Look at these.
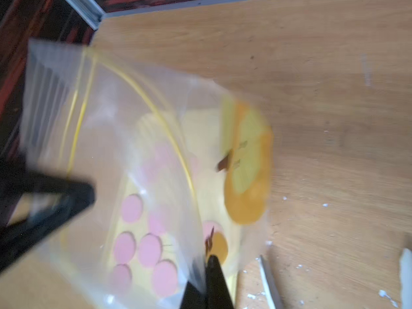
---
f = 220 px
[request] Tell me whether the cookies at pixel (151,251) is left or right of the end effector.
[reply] Left, judging by the image.
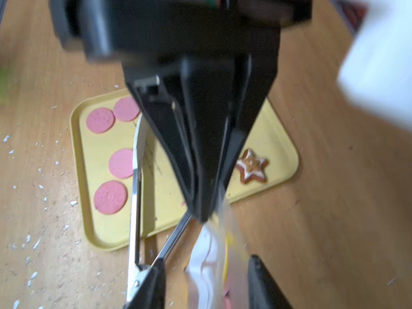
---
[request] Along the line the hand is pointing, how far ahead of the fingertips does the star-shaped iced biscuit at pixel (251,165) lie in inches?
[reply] Estimated 8.2 inches.
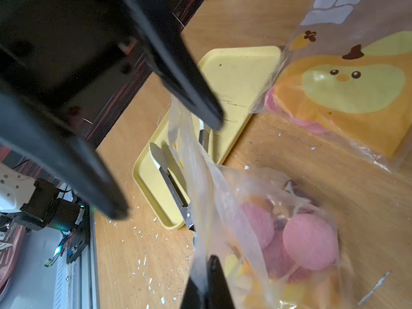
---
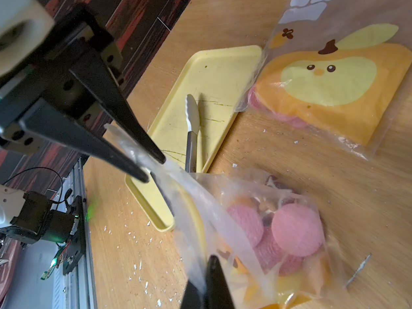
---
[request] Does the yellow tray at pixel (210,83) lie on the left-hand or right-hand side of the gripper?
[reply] The answer is right.
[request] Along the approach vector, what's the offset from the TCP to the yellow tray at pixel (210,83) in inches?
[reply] The yellow tray at pixel (210,83) is 14.0 inches ahead.
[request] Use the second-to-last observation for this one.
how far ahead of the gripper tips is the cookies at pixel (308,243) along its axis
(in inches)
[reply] About 2.4 inches, forward only.
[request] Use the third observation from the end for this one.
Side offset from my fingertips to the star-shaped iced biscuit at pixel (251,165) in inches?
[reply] Probably 2.8 inches right.
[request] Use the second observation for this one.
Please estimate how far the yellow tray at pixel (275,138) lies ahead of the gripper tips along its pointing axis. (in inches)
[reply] Around 10.0 inches to go.
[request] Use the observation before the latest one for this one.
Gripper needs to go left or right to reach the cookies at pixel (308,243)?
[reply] Right, that's it.
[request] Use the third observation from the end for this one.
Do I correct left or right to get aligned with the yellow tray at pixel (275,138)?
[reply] Looks like right.
